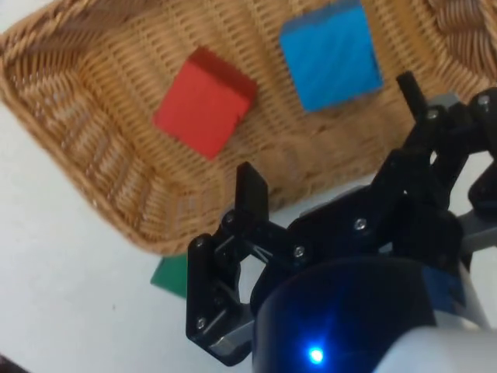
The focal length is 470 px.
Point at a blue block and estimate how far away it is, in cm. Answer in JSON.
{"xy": [327, 44], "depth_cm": 26.4}
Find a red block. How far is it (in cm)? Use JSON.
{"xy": [211, 96], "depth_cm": 29.2}
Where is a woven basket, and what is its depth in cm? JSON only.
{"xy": [88, 66], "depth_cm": 35.0}
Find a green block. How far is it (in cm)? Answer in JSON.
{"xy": [169, 276], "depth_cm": 39.1}
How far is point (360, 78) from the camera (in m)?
0.272
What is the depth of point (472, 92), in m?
0.298
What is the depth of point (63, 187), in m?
0.419
